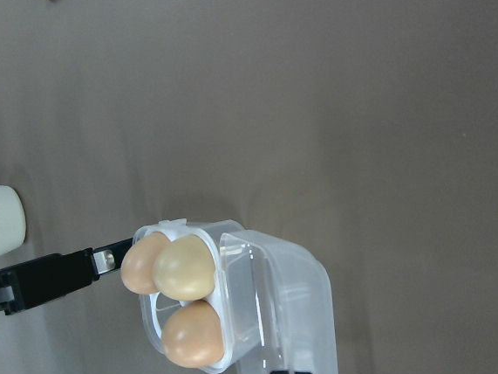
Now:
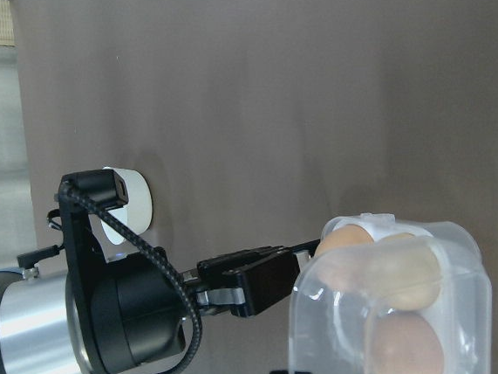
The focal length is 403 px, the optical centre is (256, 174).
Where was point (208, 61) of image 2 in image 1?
[52, 78]
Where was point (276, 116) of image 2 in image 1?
[102, 126]
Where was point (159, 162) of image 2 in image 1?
[27, 177]
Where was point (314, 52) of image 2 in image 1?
[120, 67]
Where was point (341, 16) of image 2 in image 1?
[133, 35]
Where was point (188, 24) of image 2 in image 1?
[36, 44]
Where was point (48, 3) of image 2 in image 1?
out of view
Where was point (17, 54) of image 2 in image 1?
out of view
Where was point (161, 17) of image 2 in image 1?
[16, 37]
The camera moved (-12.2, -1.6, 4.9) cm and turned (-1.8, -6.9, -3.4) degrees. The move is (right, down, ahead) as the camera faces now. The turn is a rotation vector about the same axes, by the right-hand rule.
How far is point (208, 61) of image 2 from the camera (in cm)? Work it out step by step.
Same point in image 1: (52, 78)
Lens distortion: small
Corrected for the turn = (52, 78) rotated by (1.8, 6.9, 3.4) degrees = (114, 60)
Disparity in x = 114 - 208 = -94 px
Pixels from centre = 114 - 256 = -142 px
Depth = (focal length * move right - pixels from centre * move ahead) / disparity = (403 * (-12.2) - (-142) * 4.9) / (-94) = (-4916.6 - (-695.8)) / (-94) = -4220.8 / (-94) = 44.9 cm
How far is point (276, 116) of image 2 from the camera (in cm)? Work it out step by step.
Same point in image 1: (102, 126)
Lens distortion: small
Corrected for the turn = (102, 126) rotated by (1.8, 6.9, 3.4) degrees = (158, 108)
Disparity in x = 158 - 276 = -118 px
Pixels from centre = 158 - 256 = -98 px
Depth = (focal length * move right - pixels from centre * move ahead) / disparity = (403 * (-12.2) - (-98) * 4.9) / (-118) = (-4916.6 - (-480.2)) / (-118) = -4436.4 / (-118) = 37.6 cm
